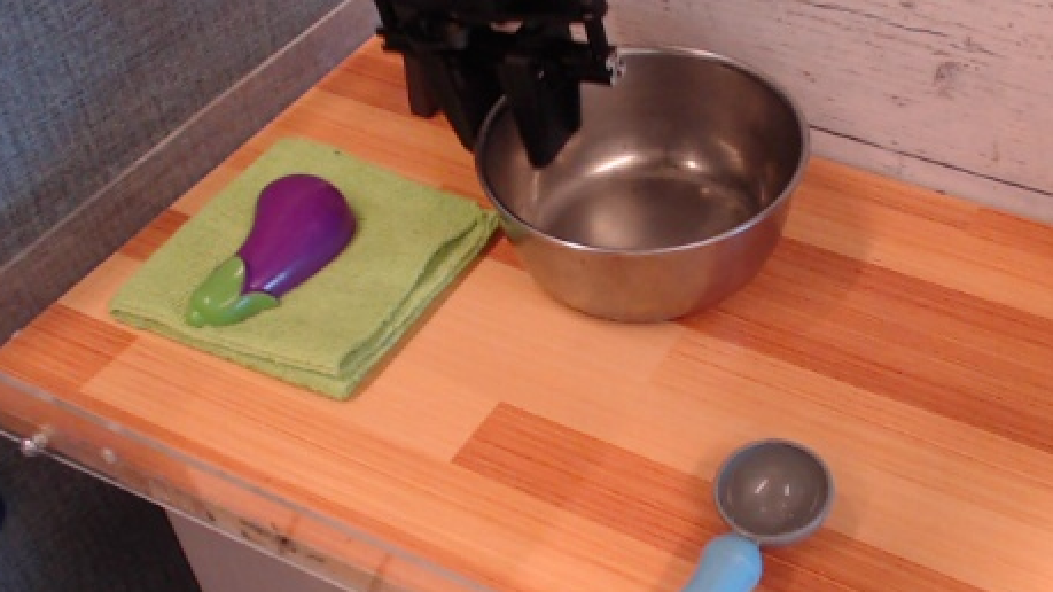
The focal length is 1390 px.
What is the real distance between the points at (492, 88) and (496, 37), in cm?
3.7
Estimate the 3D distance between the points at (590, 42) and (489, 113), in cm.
7.5
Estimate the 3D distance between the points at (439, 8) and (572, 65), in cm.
4.9
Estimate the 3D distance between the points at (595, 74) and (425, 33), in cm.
6.7
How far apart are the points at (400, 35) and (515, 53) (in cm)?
6.0
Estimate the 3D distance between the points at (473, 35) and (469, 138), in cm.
4.2
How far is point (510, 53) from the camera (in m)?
0.473
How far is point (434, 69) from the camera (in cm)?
49.6
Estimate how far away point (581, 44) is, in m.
0.475
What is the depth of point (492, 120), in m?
0.527
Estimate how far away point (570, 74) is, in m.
0.477
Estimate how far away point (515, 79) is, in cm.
47.8
